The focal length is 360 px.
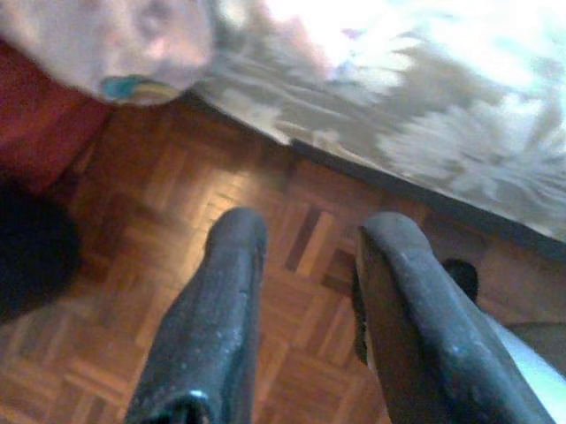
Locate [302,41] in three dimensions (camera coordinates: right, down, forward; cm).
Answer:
(1.4, -11.4, 23.9)

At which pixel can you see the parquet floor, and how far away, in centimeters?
[133,291], 69.8 centimeters

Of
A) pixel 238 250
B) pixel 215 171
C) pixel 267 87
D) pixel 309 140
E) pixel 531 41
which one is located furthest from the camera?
pixel 215 171

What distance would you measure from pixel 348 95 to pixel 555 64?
0.442 ft

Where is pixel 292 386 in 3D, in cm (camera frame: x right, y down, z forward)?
(2.0, 32.8, 66.6)

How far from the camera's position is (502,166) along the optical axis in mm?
291

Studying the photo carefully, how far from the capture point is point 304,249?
661 millimetres

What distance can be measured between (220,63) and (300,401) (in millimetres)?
604

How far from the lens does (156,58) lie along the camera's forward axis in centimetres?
29.4

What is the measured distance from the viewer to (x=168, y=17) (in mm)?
264

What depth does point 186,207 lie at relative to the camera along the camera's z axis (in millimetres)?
683

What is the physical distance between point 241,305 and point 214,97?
1.257 feet

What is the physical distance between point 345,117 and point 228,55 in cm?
11.5

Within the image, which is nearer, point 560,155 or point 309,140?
point 560,155

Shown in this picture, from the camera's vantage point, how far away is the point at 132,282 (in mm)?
699

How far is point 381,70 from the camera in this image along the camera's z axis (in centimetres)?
25.9

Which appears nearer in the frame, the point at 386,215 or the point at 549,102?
the point at 386,215

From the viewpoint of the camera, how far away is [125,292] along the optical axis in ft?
2.30
